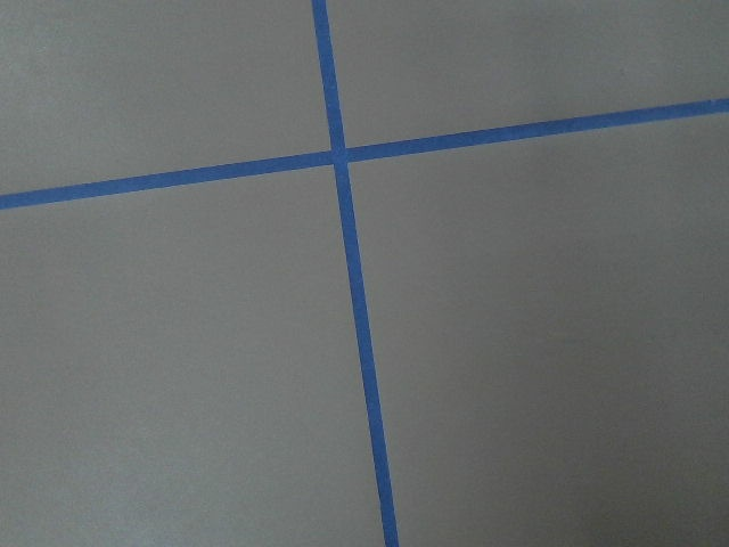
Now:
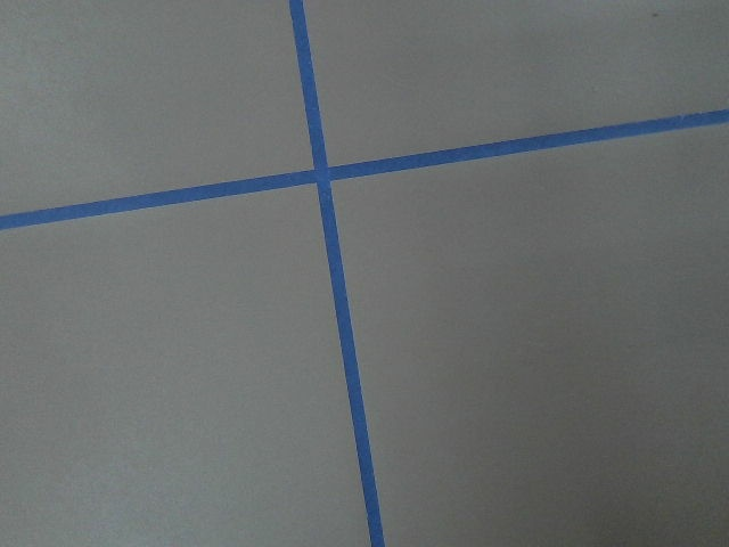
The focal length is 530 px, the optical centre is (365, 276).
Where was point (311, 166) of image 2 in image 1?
[328, 147]
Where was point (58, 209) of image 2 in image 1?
[67, 188]
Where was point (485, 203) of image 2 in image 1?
[508, 188]
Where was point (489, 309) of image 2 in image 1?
[509, 297]
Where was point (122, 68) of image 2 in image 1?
[133, 43]
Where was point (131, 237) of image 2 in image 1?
[142, 218]
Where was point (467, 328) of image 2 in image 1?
[486, 317]
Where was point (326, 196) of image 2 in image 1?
[343, 178]
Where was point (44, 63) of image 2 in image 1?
[53, 36]
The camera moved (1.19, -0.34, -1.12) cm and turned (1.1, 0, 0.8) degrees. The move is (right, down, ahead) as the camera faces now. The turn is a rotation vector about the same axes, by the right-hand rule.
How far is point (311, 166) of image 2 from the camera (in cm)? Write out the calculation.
Same point in image 1: (328, 147)
Lens distortion: small
With the camera's turn undone = (328, 147) rotated by (-1.1, 0, -0.8) degrees = (326, 158)
Shift in x = 326 − 311 = 15 px
Pixels from centre = 326 − 365 = -39 px
Depth = (focal length × move right − pixels from centre × move ahead) / shift = (530 × 1.19 − (-39) × (-1.12)) / 15 = (630.7 − 43.68) / 15 = 587.02 / 15 = 39.1 cm
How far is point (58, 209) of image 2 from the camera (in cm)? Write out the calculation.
Same point in image 1: (67, 188)
Lens distortion: small
With the camera's turn undone = (67, 188) rotated by (-1.1, 0, -0.8) degrees = (67, 203)
Shift in x = 67 − 58 = 9 px, too small to triangulate
Estimated depth ≈ 38.7 cm
